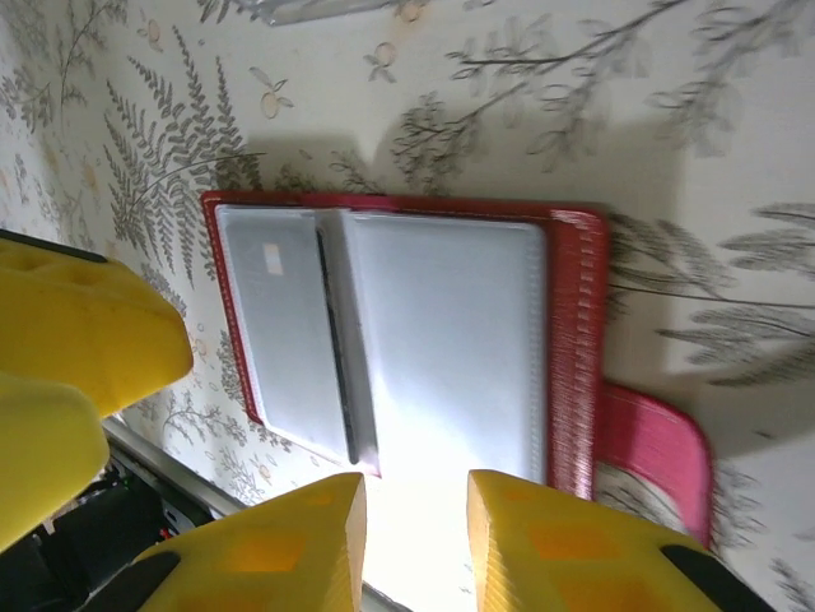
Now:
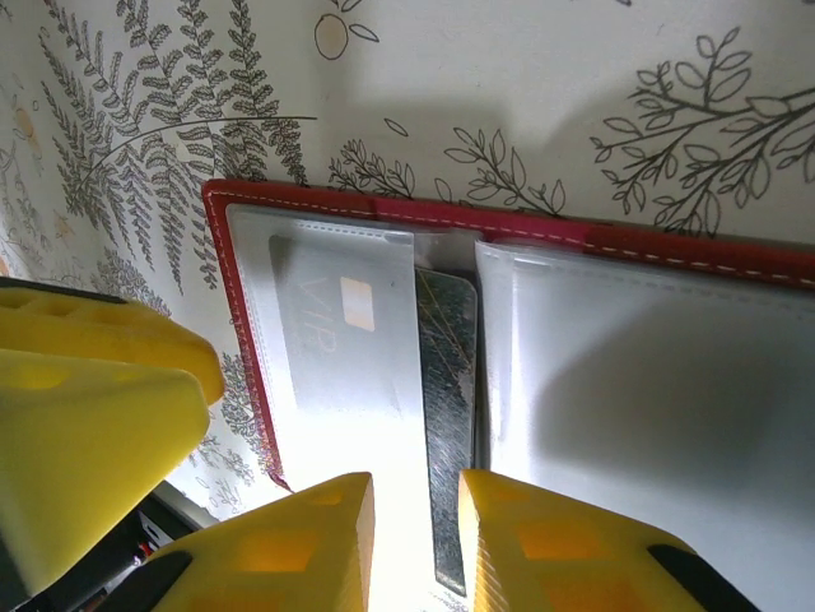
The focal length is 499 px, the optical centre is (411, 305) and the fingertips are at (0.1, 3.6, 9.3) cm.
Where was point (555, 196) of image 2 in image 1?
[381, 184]
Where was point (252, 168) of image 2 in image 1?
[233, 188]
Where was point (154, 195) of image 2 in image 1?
[175, 216]
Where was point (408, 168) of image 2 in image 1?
[313, 178]
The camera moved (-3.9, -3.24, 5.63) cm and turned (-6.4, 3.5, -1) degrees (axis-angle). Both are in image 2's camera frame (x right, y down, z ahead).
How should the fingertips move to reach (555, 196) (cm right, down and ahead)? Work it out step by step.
Same point in image 1: (381, 184)
Lens distortion: small
Without the rotation = (381, 184) rotated by (6.4, -3.5, 1) degrees = (351, 121)
Disparity in x = 351 - 555 = -204 px
Pixels from centre = 351 - 411 = -60 px
Depth = (focal length × move right - pixels from centre × move ahead) / disparity = (499 × (-3.9) - (-60) × 5.63) / (-204) = (-1946.1 - (-337.8)) / (-204) = -1608.3 / (-204) = 7.9 cm
Right of the camera = (x - centre x) × depth / focal length = (555 - 411) × 7.9 / 499 = 2.3 cm
Down from the camera = (y - centre y) × depth / focal length = (196 - 305) × 7.9 / 499 = -1.7 cm
Offset = (right, down, depth) - fingertips = (2.3, -1.7, 7.9) - (0.1, 3.6, 9.3) = (2.2, -5.3, -1.4) cm
Would closing now pinch that exact spot? no
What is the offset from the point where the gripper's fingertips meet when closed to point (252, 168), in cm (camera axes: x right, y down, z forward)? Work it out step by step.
Same point in image 1: (233, 188)
Lens distortion: small
Without the rotation = (233, 188) rotated by (6.4, -3.5, 1) degrees = (194, 120)
Disparity in x = 194 - 252 = -58 px
Pixels from centre = 194 - 411 = -217 px
Depth = (focal length × move right - pixels from centre × move ahead) / disparity = (499 × (-3.9) - (-217) × 5.63) / (-58) = (-1946.1 - (-1221.71)) / (-58) = -724.39 / (-58) = 12.5 cm
Right of the camera = (x - centre x) × depth / focal length = (252 - 411) × 12.5 / 499 = -4.0 cm
Down from the camera = (y - centre y) × depth / focal length = (168 - 305) × 12.5 / 499 = -3.4 cm
Offset = (right, down, depth) - fingertips = (-4.0, -3.4, 12.5) - (0.1, 3.6, 9.3) = (-4.1, -7.0, 3.2) cm
Would closing now pinch that exact spot? no
